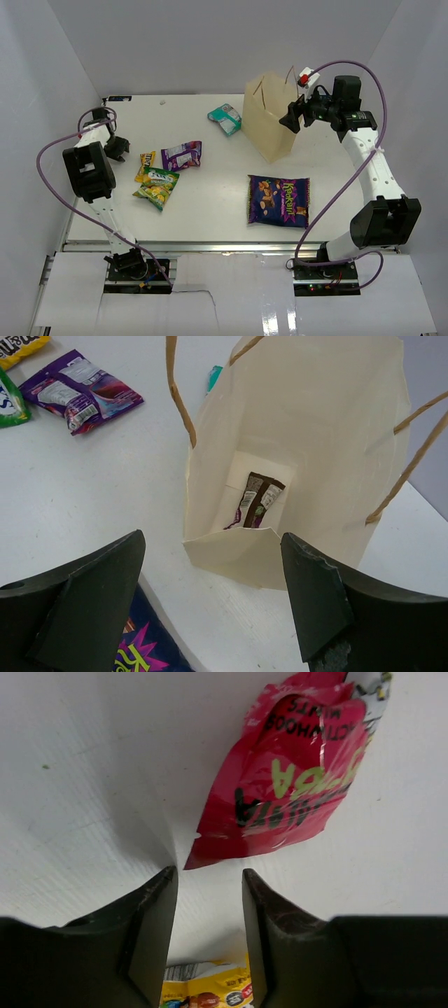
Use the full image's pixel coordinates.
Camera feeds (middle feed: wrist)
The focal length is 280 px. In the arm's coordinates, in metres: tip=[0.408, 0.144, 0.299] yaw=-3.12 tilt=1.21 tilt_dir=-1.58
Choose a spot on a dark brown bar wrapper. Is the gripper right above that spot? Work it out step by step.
Dark brown bar wrapper: pixel (255, 500)
Going straight down, the gripper lands at: (210, 547)
Offset right in the image ≈ 0.079 m
Offset up in the image ≈ 0.117 m
Image right, in the arm's axes = (cos(yaw), sin(yaw)) = (cos(-3.12), sin(-3.12)) = (-1.000, -0.022)
Image up, in the arm's axes = (-sin(yaw), cos(yaw)) = (0.022, -1.000)
Move = offset right × image right + offset up × image up = 0.079 × (-1.000, -0.022) + 0.117 × (0.022, -1.000) = (-0.076, -0.119) m
Target = tip + move = (0.408, 0.144) + (-0.076, -0.119) = (0.332, 0.025) m
Distance to move = √((-0.076)² + (-0.119)²) = 0.141 m
Lined up (within 0.02 m)? 0.141 ≥ 0.02, so no
